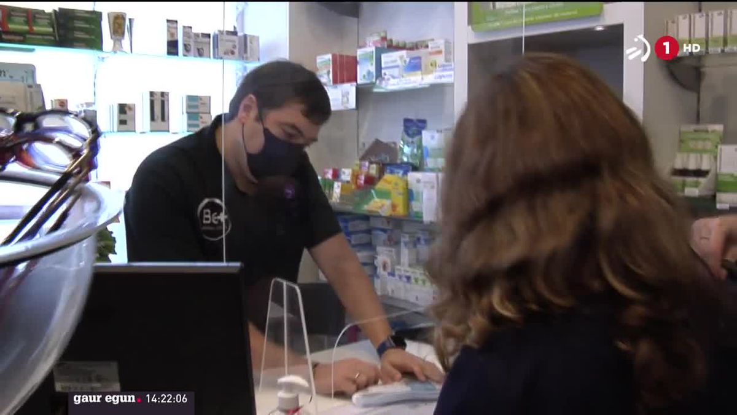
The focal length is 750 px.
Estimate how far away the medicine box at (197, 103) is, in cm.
192.6
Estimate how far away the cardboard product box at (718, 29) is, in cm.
198.6
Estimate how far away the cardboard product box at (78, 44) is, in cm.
177.8
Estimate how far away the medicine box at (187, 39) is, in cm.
196.4
